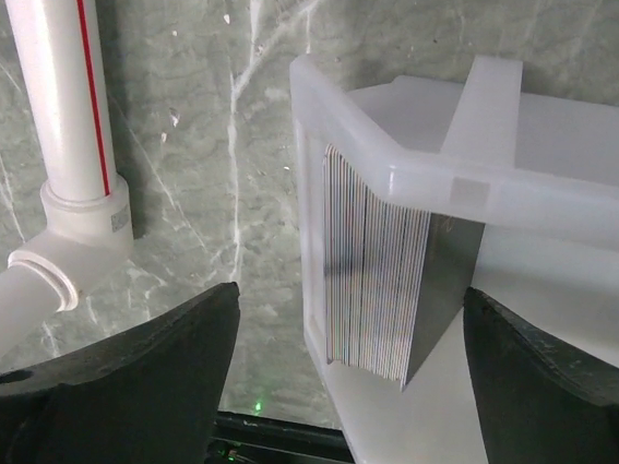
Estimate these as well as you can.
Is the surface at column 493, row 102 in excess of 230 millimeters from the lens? no
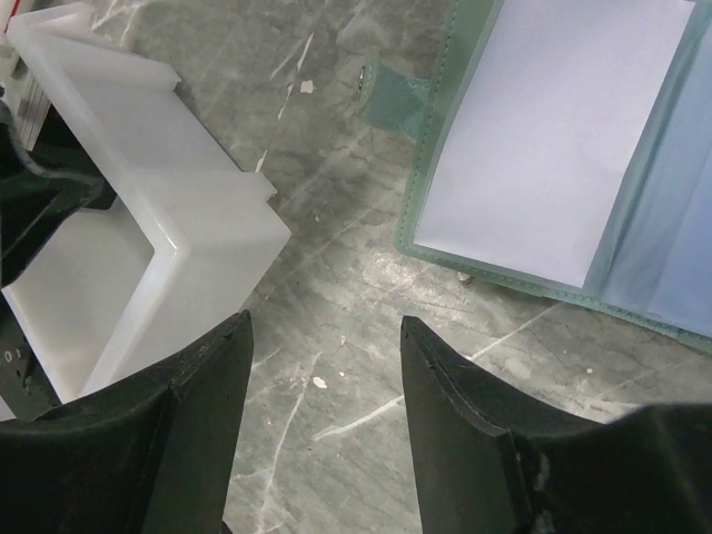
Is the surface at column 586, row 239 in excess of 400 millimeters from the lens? no
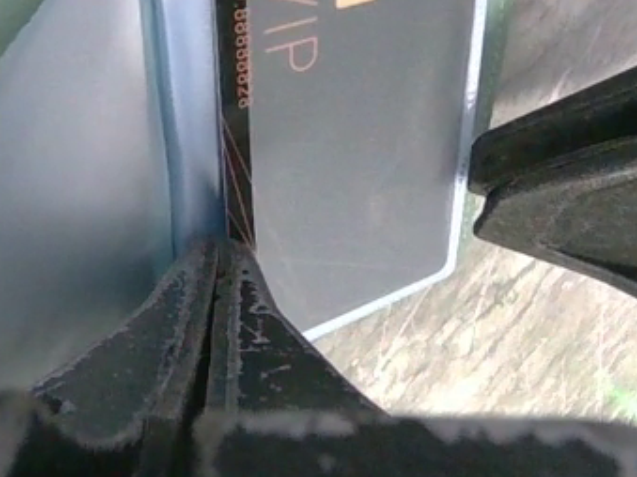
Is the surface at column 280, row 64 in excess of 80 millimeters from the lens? yes
